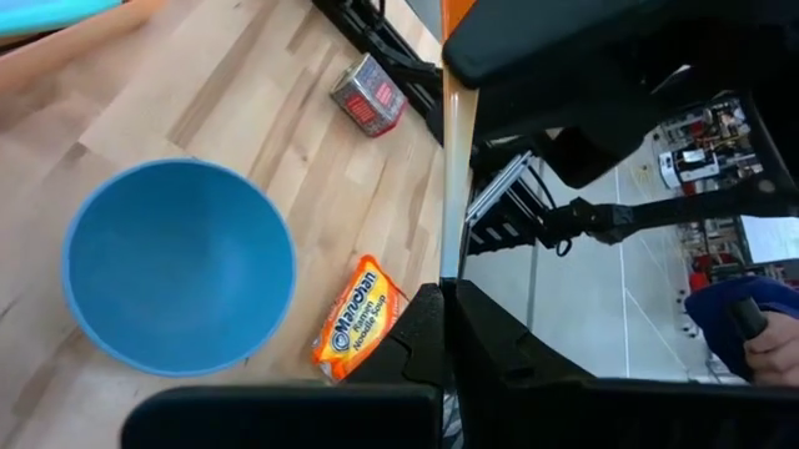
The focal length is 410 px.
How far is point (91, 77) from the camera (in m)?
0.315
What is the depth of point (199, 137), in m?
0.367
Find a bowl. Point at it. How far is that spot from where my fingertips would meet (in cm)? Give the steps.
Where the fingertips would meet: pixel (440, 298), depth ≈ 11.0 cm
Bowl: pixel (179, 261), depth ≈ 32.4 cm
Forward = object depth - fingertip depth = 32.4 - 11.0 = 21.4 cm
Right of the fingertips ≈ -19.0 cm
Down from the fingertips ≈ 0.8 cm
Straight-line distance = √(forward² + right² + down²) = √(21.4² + (-19.0)² + 0.8²) = 28.6 cm
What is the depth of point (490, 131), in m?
0.116
